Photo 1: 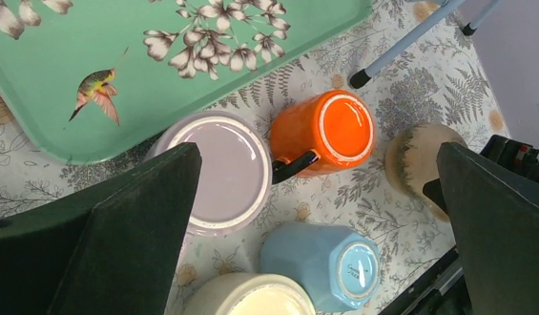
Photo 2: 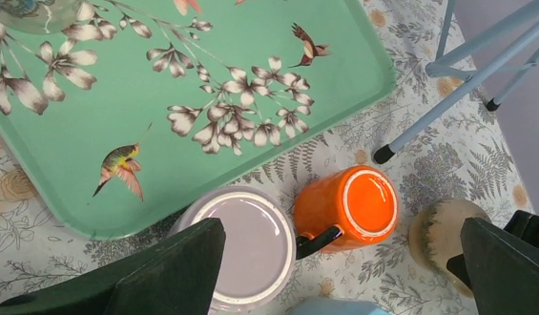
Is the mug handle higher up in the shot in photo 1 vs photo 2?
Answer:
yes
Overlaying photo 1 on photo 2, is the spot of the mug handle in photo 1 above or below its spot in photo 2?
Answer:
above
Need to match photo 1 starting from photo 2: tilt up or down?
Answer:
down
